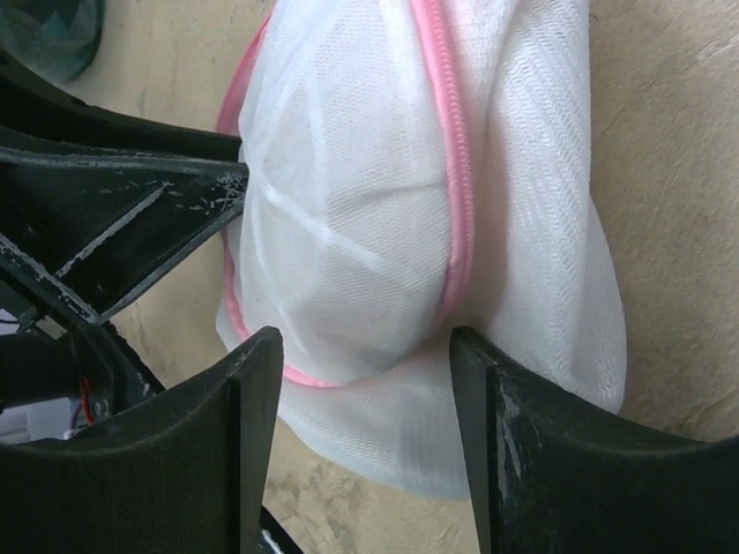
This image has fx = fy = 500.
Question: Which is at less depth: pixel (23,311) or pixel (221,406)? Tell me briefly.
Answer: Closer: pixel (221,406)

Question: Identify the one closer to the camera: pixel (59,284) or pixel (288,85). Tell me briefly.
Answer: That's pixel (288,85).

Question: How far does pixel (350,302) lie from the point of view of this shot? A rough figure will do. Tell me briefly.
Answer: That's 0.13 metres.

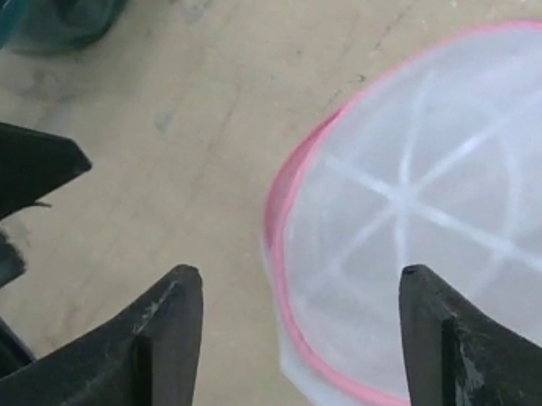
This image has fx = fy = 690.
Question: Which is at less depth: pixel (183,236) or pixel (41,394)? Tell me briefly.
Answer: Closer: pixel (41,394)

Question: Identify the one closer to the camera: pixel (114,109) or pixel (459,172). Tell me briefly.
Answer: That's pixel (459,172).

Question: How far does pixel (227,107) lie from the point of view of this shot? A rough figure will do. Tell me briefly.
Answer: That's 0.39 metres.

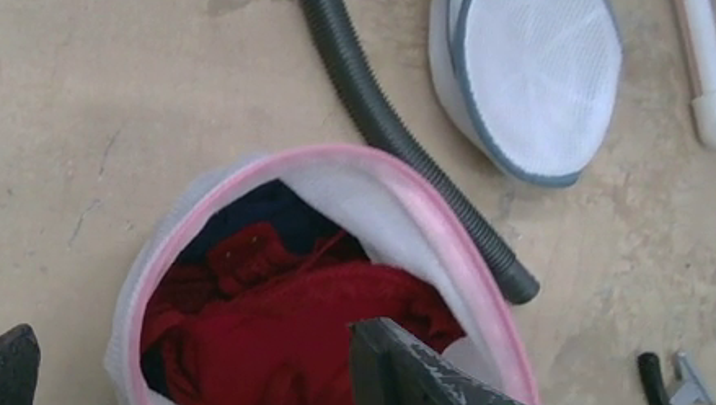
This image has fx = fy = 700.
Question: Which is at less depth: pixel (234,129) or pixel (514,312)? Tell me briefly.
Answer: Closer: pixel (234,129)

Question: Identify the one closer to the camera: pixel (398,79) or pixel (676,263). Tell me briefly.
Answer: That's pixel (398,79).

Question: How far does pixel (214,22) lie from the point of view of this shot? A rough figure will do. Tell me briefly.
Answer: That's 0.41 metres.

